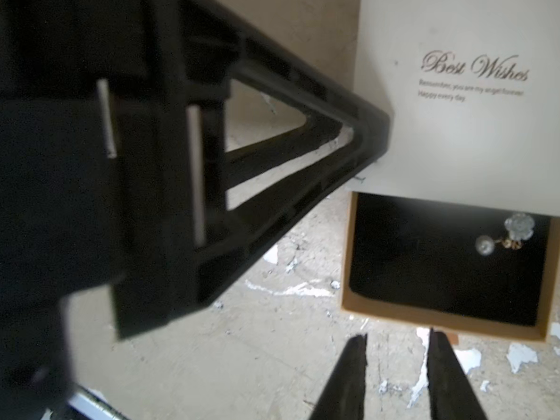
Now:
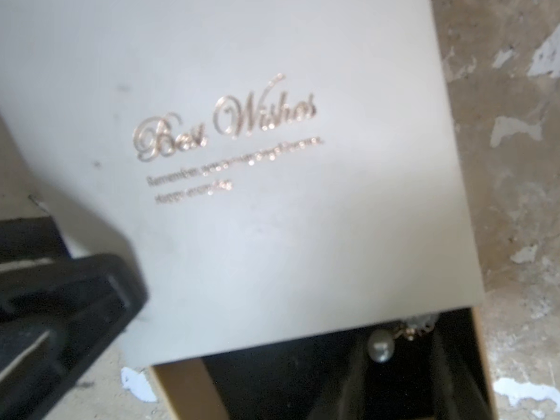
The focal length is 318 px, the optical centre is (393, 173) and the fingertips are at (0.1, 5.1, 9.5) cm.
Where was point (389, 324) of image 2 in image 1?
[498, 229]
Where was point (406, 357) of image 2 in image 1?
[497, 259]
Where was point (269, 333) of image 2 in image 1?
[443, 194]
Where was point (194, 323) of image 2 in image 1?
[403, 174]
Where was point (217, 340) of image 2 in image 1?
[411, 188]
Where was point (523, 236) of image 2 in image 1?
out of view
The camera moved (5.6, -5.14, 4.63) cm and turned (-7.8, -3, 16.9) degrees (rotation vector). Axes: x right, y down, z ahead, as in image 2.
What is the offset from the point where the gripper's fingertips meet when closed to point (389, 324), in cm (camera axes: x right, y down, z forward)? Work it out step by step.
Same point in image 1: (498, 229)
Lens distortion: small
Without the rotation = (498, 229) rotated by (7.8, 3, -16.9) degrees = (521, 151)
Parallax in y = 151 − 324 = -173 px
Pixels from centre = 151 − 173 = -22 px
Depth = (focal length × move down − pixels from centre × move ahead) / parallax = (318 × (-5.14) − (-22) × 4.63) / (-173) = (-1634.52 − (-101.86)) / (-173) = -1532.66 / (-173) = 8.9 cm
Right of the camera ≈ -0.1 cm
Down from the camera ≈ 3.9 cm
Offset = (right, down, depth) − fingertips = (-0.1, 3.9, 8.9) − (0.1, 5.1, 9.5) = (-0.2, -1.2, -0.6) cm
Would the fingertips close on that exact spot? maybe
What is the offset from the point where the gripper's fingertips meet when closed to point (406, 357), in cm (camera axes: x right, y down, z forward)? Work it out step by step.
Same point in image 1: (497, 259)
Lens distortion: small
Without the rotation = (497, 259) rotated by (7.8, 3, -16.9) degrees = (528, 180)
Parallax in y = 180 − 357 = -177 px
Pixels from centre = 180 − 173 = 7 px
Depth = (focal length × move down − pixels from centre × move ahead) / parallax = (318 × (-5.14) − 7 × 4.63) / (-177) = (-1634.52 − 32.41) / (-177) = -1666.93 / (-177) = 9.4 cm
Right of the camera ≈ 0.4 cm
Down from the camera ≈ 5.1 cm
Offset = (right, down, depth) − fingertips = (0.4, 5.1, 9.4) − (0.1, 5.1, 9.5) = (0.3, 0.0, -0.1) cm
Would the fingertips close on that exact spot? yes
